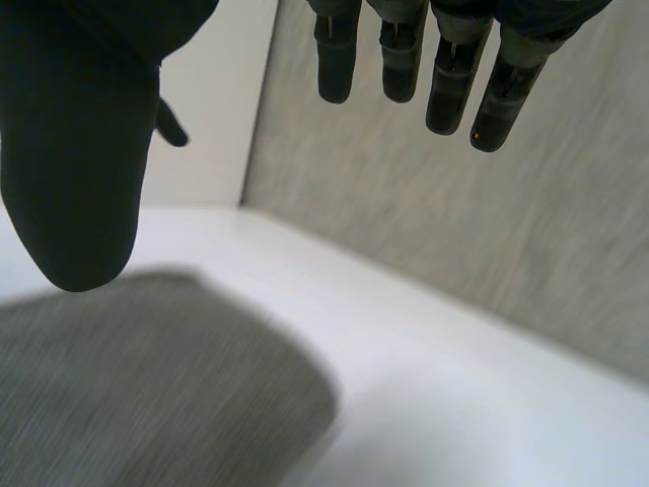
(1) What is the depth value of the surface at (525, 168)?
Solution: 53.8cm.
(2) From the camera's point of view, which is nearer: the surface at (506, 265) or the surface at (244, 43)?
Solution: The surface at (506, 265).
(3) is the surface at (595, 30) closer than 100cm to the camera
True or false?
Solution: True.
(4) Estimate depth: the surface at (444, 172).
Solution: 61.0cm.
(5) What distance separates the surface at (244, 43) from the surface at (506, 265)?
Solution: 62.1cm.
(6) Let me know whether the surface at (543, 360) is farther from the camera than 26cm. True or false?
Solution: True.
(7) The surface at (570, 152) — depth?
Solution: 50.5cm.
